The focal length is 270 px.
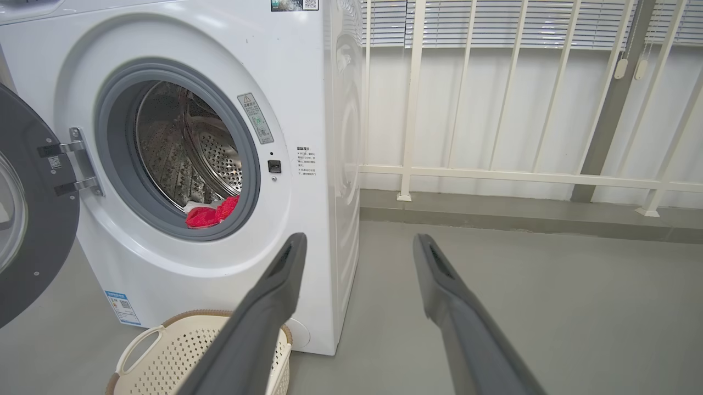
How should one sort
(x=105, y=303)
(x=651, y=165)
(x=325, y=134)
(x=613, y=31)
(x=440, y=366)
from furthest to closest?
1. (x=651, y=165)
2. (x=613, y=31)
3. (x=105, y=303)
4. (x=440, y=366)
5. (x=325, y=134)

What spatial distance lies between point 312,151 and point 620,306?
105.3 centimetres

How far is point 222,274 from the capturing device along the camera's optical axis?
57.8 centimetres

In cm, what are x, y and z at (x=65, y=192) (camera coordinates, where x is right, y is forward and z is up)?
(-55.0, 49.6, 5.2)

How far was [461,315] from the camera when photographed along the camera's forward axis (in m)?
0.071

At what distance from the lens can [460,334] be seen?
6.9cm

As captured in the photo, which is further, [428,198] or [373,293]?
[428,198]

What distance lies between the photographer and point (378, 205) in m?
1.378

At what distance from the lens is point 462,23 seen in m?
1.156

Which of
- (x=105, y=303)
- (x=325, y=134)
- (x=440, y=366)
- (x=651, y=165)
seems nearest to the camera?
(x=325, y=134)

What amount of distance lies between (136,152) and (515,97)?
1.485 m

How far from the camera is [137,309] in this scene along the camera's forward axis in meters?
0.677

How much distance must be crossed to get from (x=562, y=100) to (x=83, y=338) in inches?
79.26

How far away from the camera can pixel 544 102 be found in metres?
1.232

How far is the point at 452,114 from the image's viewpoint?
1.333m

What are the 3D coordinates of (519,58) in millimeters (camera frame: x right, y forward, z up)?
(769, 1187, 732)

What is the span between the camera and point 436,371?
24.65 inches

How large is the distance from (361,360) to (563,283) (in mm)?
767

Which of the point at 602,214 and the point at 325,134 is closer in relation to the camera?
the point at 325,134

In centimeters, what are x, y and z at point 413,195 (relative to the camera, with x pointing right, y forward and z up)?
(35.5, 150.9, 13.9)

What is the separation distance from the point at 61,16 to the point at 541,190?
183.3cm

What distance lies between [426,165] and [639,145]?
3.099 feet

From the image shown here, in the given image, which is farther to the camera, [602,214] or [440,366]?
[602,214]
